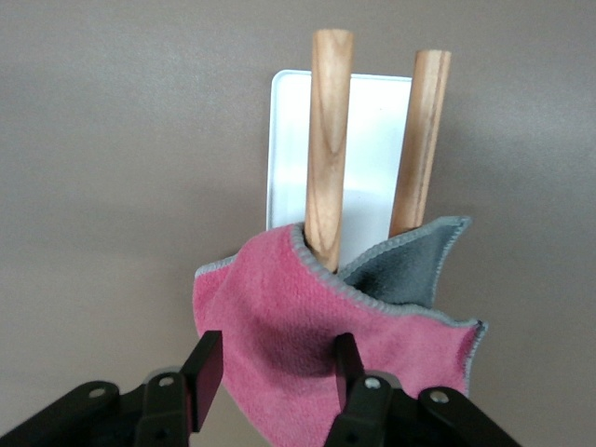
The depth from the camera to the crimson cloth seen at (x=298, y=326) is 15 centimeters.
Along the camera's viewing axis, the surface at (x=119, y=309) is 31 centimeters out.
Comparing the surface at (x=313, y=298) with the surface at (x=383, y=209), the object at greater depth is the surface at (x=383, y=209).
